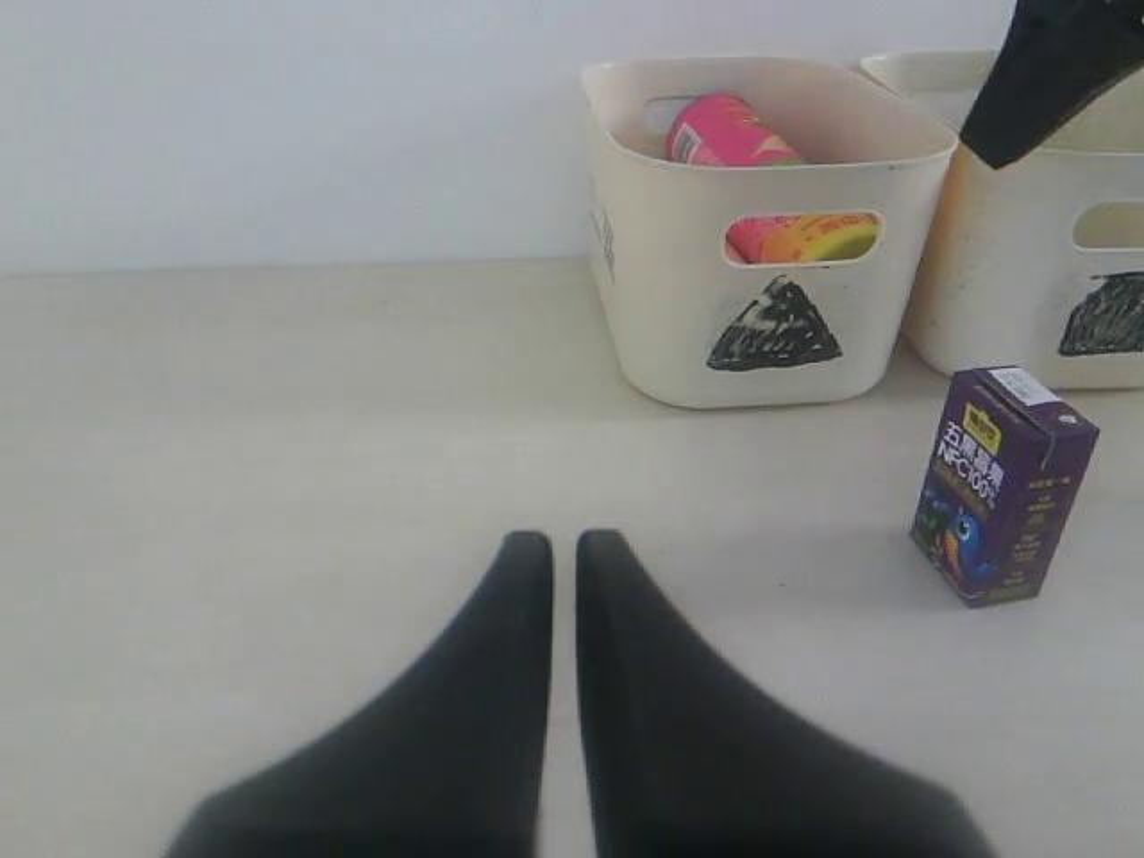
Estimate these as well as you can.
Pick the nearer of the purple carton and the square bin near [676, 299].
The closer one is the purple carton.
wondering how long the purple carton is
Somewhere around 0.096 metres.
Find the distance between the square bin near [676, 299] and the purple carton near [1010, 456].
Somewhere around 0.178 metres.
